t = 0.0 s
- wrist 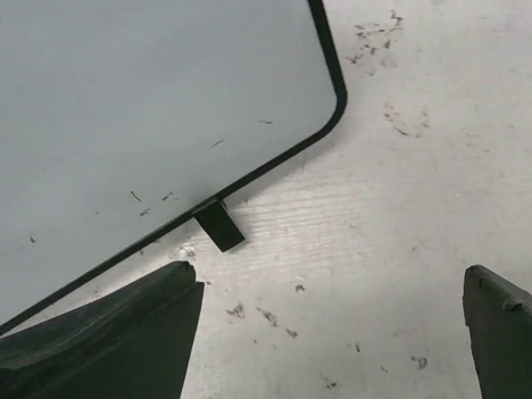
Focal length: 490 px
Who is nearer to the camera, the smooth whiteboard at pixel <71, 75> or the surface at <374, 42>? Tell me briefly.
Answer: Going with the smooth whiteboard at pixel <71, 75>.
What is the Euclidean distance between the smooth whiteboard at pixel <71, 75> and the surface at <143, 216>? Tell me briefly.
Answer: Straight line: 77 millimeters.
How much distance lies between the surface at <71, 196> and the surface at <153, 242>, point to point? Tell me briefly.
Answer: Just about 64 millimeters.
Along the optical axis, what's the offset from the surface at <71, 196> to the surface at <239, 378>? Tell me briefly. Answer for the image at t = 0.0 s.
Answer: 43 millimeters farther.
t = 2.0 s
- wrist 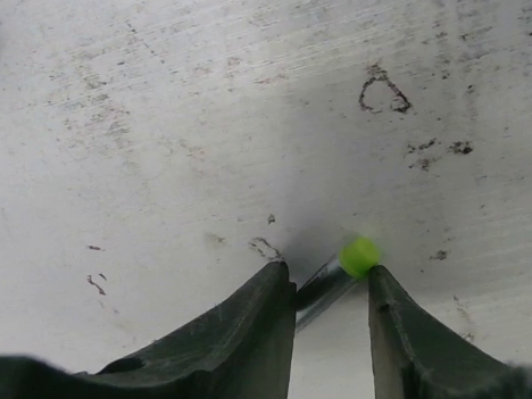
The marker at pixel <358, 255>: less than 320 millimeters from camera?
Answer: yep
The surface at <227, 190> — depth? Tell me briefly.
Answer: Approximately 143 millimeters.
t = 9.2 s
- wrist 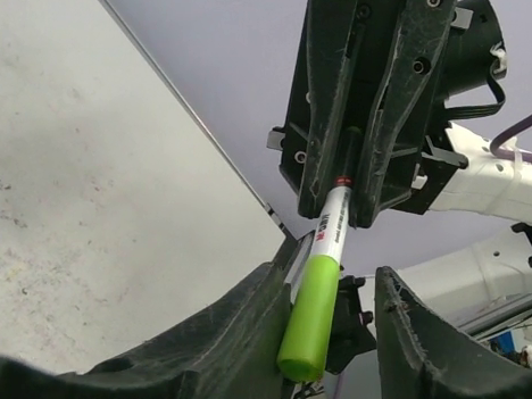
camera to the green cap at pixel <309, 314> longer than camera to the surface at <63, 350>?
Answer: nope
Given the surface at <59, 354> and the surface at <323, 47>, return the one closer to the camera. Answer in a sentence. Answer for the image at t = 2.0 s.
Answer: That's the surface at <323, 47>.
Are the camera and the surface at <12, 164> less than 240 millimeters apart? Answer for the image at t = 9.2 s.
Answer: nope
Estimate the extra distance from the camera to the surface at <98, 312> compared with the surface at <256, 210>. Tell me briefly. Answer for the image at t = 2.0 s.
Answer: Roughly 38 millimeters farther from the camera.
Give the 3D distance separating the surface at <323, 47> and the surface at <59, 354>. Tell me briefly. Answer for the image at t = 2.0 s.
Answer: 157 millimeters or so.
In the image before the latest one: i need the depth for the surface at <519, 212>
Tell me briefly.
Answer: About 125 millimeters.
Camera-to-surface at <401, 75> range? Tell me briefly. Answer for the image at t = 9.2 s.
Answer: Approximately 201 millimeters.
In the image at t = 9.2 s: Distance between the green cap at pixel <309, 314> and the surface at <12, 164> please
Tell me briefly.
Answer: Looks like 441 millimeters.
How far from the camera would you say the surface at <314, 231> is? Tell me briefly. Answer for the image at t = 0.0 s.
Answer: Roughly 249 millimeters.
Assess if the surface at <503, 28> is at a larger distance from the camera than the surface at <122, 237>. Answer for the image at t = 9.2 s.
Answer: yep
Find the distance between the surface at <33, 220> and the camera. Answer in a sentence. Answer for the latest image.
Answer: I'd estimate 474 millimeters.
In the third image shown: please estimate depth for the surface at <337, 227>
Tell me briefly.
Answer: Maybe 156 millimeters.
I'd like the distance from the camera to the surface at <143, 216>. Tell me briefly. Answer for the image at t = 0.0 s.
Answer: 225 millimeters, roughly.
